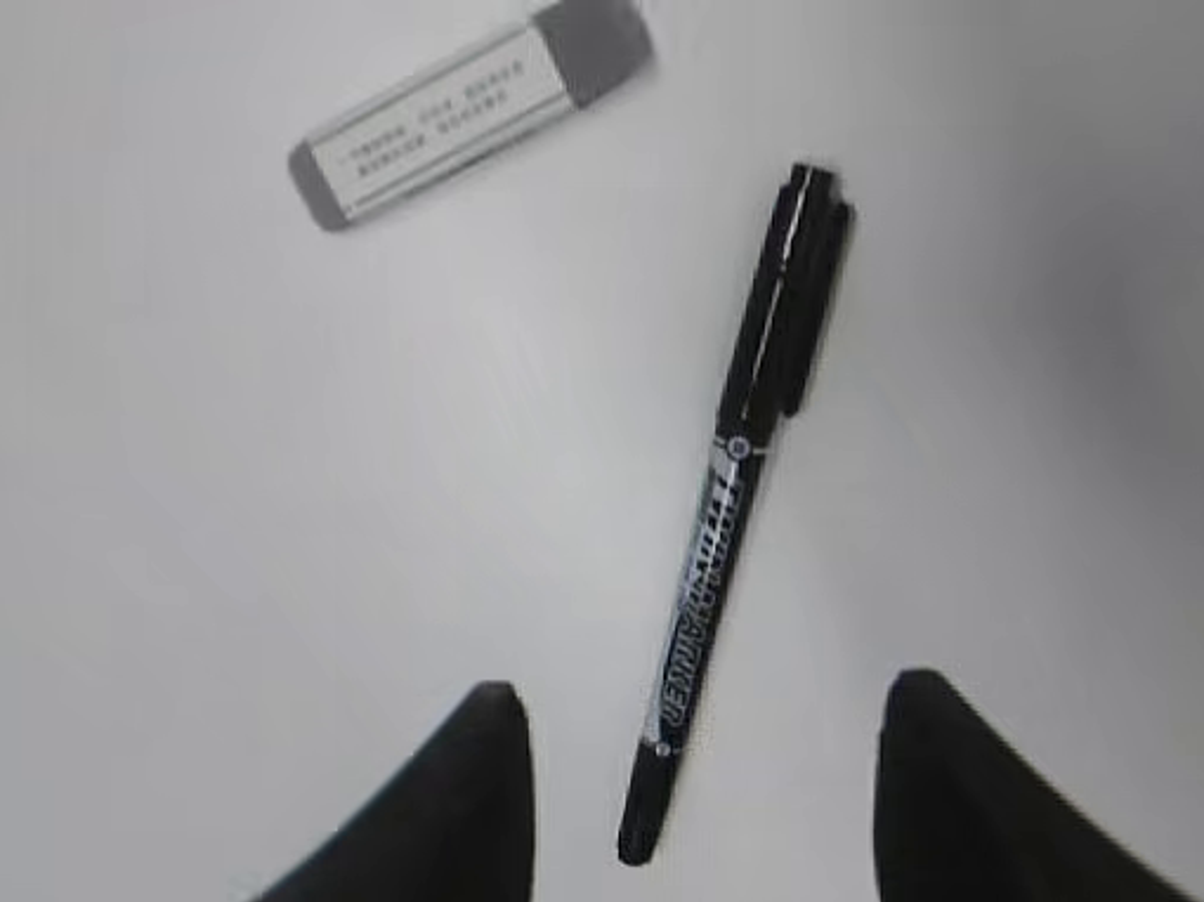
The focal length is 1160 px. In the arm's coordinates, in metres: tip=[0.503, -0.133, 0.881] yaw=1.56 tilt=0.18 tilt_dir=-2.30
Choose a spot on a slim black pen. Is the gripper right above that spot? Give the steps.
Slim black pen: at (721, 506)
Going straight down, the gripper lands at: (770, 491)
Error right in the image ≈ -0.008 m
Error up in the image ≈ 0.000 m
Image right, in the arm's axes = (cos(yaw), sin(yaw)) = (cos(1.56), sin(1.56)) = (0.011, 1.000)
Image up, in the arm's axes = (-sin(yaw), cos(yaw)) = (-1.000, 0.011)
Move = error right * image right + error up * image up = -0.008 * (0.011, 1.000) + 0.000 * (-1.000, 0.011) = (0.000, -0.008) m
Goal = tip + move = (0.503, -0.133) + (0.000, -0.008) = (0.503, -0.141) m
Length of the move = sqrt(0.000^2 + (-0.008)^2) = 0.008 m
Lined up (within 0.02 m)? 0.008 < 0.02, so yes
